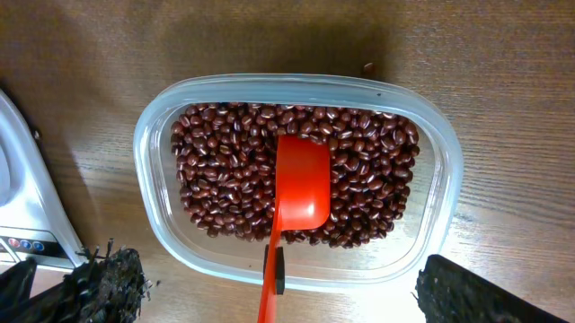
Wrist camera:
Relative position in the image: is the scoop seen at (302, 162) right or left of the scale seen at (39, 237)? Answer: Right.
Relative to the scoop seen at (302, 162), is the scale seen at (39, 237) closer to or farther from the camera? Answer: Farther.
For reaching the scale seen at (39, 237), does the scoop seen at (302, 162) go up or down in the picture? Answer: Down.
